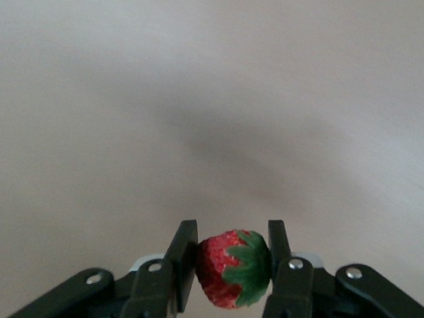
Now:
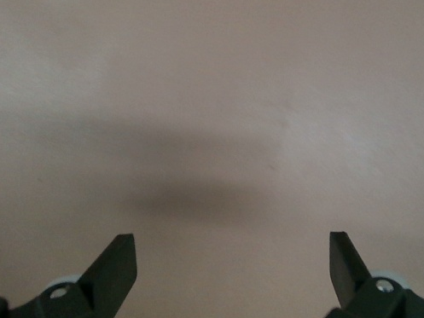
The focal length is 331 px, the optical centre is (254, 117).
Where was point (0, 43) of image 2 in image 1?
out of view
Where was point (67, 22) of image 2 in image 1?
out of view
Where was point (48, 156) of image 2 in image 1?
[188, 96]
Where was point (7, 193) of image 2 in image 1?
[137, 121]
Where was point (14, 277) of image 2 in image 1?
[119, 211]
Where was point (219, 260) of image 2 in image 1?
hidden
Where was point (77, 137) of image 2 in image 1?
[224, 85]
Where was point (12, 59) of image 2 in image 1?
out of view
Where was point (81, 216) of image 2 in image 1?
[202, 174]
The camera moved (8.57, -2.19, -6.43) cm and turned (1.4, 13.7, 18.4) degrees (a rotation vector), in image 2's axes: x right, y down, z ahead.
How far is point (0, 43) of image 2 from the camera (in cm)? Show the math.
In image 1: out of view, so can't triangulate
Depth by eye ≈ 35.4 cm
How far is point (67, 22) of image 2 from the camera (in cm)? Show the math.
In image 1: out of view, so can't triangulate
Depth by eye ≈ 35.6 cm
